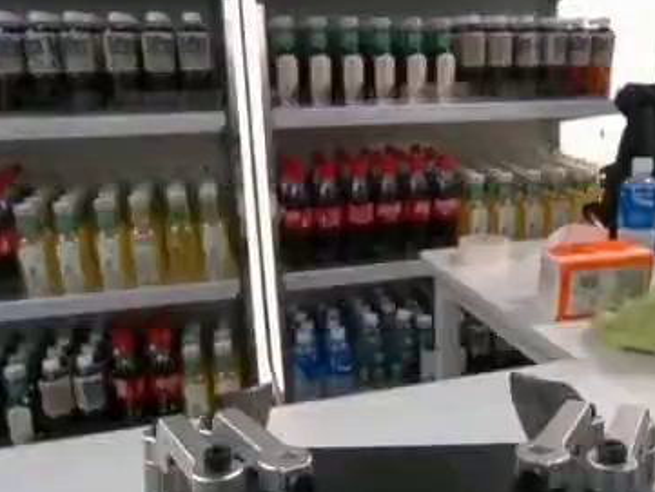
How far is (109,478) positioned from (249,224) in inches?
29.60

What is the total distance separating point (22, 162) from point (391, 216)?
93.4cm

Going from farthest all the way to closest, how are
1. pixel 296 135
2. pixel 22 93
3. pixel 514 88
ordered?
pixel 296 135
pixel 514 88
pixel 22 93

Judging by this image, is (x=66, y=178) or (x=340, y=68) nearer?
(x=340, y=68)

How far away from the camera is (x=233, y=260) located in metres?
1.36

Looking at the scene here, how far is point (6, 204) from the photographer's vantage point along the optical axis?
1289 mm

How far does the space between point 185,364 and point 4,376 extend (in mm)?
371

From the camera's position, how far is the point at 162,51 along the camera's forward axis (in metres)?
1.30

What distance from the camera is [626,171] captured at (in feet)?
3.97

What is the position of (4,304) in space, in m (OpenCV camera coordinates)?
(-0.644, 0.118, 1.256)

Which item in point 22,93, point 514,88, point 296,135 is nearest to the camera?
point 22,93

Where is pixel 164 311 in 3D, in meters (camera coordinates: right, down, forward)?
(-0.400, 0.163, 1.522)

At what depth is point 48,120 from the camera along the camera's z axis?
1.24 metres

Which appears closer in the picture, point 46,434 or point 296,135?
point 46,434

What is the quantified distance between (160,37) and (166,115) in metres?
0.17

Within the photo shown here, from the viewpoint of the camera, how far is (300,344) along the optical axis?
4.595 feet

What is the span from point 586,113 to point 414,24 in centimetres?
49.3

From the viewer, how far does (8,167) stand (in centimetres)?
150.9

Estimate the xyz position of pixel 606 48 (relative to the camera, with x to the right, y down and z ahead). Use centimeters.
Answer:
(69.9, -49.4, 145.6)

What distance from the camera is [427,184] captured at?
1418 mm

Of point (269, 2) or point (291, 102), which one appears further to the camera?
point (269, 2)

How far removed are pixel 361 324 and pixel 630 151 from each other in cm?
70.6

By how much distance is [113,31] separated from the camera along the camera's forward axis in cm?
127.6
